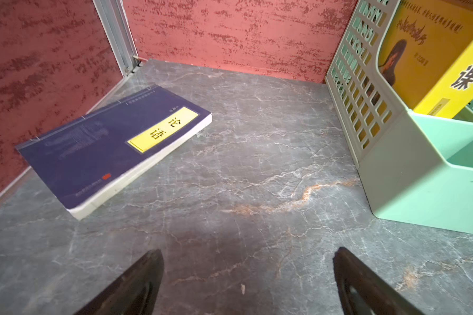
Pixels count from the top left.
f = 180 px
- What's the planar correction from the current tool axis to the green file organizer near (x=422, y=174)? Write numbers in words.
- Six inches right, then zero inches up
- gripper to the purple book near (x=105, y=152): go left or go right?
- Left
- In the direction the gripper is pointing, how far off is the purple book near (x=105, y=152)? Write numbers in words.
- Five inches
